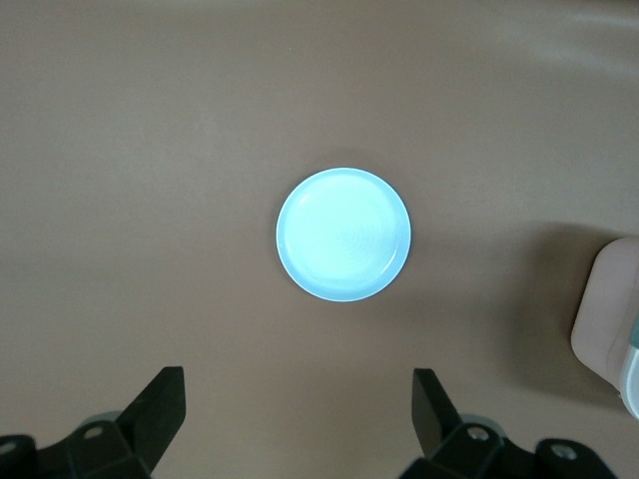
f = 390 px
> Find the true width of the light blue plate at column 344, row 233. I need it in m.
0.188 metres.
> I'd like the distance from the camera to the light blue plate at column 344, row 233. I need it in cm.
54.8 centimetres.
